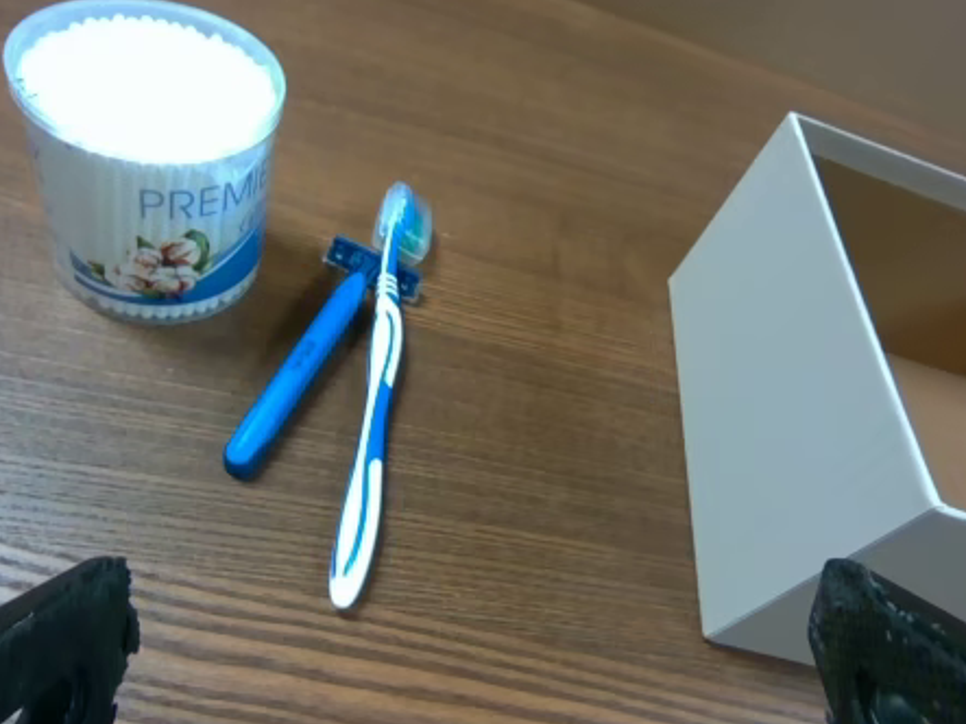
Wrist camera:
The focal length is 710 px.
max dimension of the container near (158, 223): 4.3 inches
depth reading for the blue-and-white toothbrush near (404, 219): 12.0 inches
